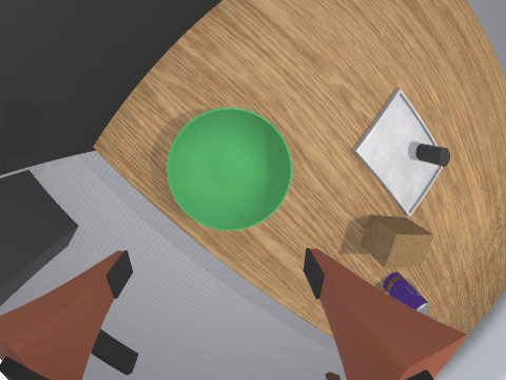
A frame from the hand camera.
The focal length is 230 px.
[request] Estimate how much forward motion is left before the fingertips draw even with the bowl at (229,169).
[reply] 10.6 inches
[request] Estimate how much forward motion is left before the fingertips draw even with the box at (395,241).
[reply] 7.0 inches
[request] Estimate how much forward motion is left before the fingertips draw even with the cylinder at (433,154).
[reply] 8.6 inches
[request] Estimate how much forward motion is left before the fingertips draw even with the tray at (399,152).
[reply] 10.7 inches
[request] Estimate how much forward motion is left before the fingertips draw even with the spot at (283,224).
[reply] 10.7 inches
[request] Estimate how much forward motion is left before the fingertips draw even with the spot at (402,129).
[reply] 10.7 inches
